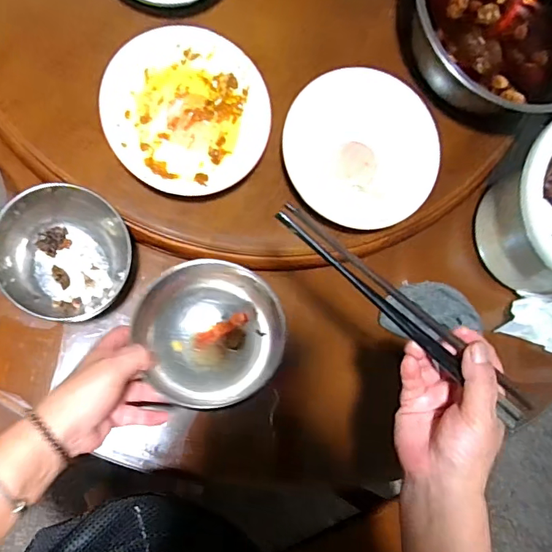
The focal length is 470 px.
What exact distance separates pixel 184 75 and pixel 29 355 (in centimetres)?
35.8

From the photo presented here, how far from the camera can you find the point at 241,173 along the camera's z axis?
54.8 cm

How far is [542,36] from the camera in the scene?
68.8 cm

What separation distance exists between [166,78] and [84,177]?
0.459 feet

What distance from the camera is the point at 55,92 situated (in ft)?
1.771

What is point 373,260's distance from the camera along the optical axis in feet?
2.232

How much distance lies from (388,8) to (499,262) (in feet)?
1.097

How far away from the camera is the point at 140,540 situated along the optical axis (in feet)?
1.103

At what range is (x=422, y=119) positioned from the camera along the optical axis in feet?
1.954

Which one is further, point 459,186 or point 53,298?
point 459,186

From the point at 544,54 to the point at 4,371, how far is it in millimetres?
731

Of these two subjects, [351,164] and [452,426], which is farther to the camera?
[351,164]

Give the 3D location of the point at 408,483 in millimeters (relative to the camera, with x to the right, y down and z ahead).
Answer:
(103, 168, 371)

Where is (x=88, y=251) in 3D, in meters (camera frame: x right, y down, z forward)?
(-0.221, -0.025, 0.537)

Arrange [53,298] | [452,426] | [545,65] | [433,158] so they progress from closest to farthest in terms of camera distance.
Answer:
1. [452,426]
2. [53,298]
3. [433,158]
4. [545,65]

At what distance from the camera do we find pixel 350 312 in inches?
22.78

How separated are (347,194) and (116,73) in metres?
0.283

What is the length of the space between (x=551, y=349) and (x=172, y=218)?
50.6 centimetres

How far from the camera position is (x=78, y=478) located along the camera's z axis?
1121 millimetres

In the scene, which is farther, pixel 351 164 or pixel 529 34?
pixel 529 34

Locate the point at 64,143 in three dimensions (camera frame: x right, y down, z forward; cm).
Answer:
(-23.9, -14.2, 53.1)

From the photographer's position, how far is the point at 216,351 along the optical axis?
429 millimetres

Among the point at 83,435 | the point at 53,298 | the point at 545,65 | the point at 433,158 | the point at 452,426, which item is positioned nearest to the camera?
the point at 83,435
